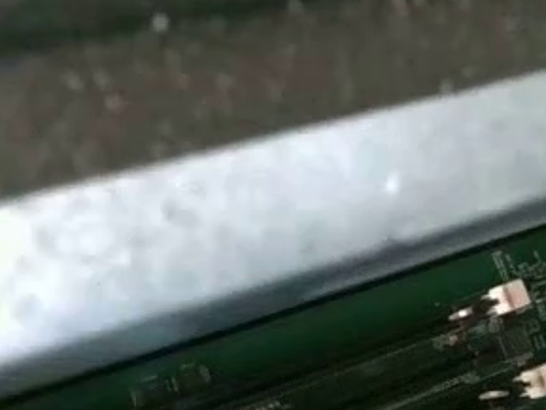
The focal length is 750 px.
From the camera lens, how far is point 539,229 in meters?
0.201

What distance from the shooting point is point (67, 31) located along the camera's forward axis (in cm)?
2.6

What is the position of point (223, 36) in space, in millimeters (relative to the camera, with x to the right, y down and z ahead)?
(-2, -6, 28)

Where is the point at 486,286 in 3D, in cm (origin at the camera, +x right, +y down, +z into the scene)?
(5.6, 2.1, 19.1)

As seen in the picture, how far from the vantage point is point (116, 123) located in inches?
1.04

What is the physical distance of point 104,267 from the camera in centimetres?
2.6

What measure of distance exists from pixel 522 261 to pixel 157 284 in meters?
0.186

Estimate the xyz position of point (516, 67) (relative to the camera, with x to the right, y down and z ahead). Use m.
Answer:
(0.010, -0.006, 0.031)

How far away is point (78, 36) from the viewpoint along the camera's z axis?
0.087ft

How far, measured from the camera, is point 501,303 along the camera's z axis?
189 mm

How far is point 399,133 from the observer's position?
2.9cm

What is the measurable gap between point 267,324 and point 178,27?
0.154 metres

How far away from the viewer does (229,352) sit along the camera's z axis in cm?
17.4

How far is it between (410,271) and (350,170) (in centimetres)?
16.3

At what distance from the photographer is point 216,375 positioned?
0.172 metres
